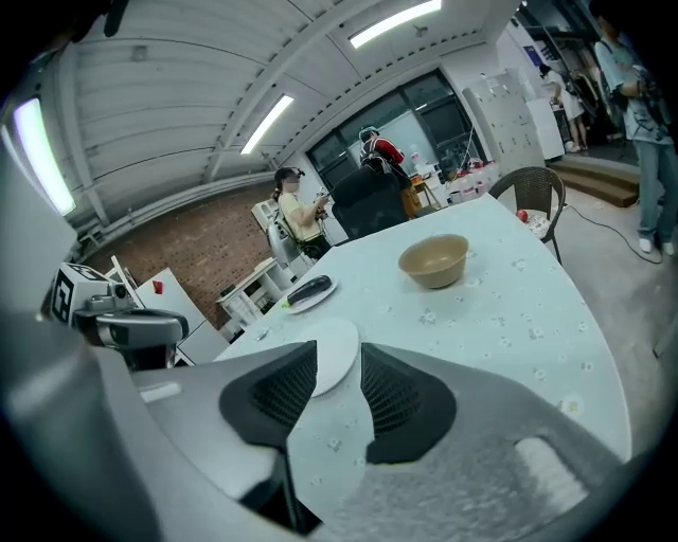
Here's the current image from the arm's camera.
**Question:** Which of these two is further from the camera: the surface at [408, 132], the white plate at [332, 340]?
[A] the white plate at [332, 340]
[B] the surface at [408, 132]
**Answer:** B

**Question:** Hey, which is nearer the camera, the surface at [293, 234] or the surface at [202, 249]?
[A] the surface at [202, 249]
[B] the surface at [293, 234]
**Answer:** B

**Question:** Quick check: how far is the surface at [216, 282] from the surface at [239, 184]?
[A] 2.09 m
[B] 4.48 m
[C] 0.98 m
**Answer:** A

**Question:** The surface at [337, 380] — depth?
[A] 0.54 m
[B] 0.31 m
[C] 0.17 m
[D] 0.10 m
**Answer:** C

**Question:** Need to know how much deeper the surface at [239, 184] is than the surface at [216, 282].
[A] 2.26 m
[B] 0.24 m
[C] 0.50 m
[D] 1.07 m
**Answer:** C

